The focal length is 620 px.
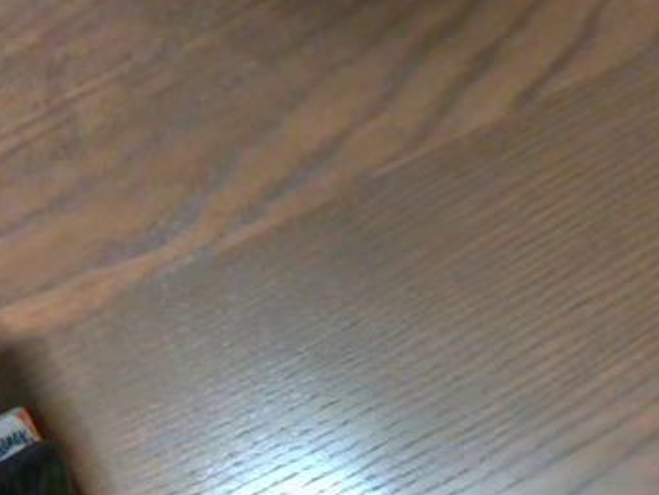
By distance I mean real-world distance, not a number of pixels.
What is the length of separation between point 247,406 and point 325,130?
124 mm

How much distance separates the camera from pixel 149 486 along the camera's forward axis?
0.277 meters

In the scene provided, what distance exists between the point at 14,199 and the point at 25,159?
1.8cm

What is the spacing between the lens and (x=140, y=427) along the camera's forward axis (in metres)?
0.276

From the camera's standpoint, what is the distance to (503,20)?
0.257m

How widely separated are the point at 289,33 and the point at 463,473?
204mm

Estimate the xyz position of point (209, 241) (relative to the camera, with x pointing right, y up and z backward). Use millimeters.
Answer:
(-51, 2, -270)

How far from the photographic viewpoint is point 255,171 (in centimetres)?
26.7

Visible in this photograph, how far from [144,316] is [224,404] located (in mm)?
52

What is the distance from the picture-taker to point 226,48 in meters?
0.265

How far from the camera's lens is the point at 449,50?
0.849ft

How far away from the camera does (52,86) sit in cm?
27.1

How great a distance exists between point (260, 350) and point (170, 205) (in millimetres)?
73

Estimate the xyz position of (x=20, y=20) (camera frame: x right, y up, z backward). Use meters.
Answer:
(-0.130, 0.096, -0.270)

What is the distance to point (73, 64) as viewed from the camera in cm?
26.9

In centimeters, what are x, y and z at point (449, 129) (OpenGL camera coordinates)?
(5.1, 5.0, -26.1)

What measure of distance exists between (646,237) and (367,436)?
14.8 centimetres

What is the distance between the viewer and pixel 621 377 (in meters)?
0.261
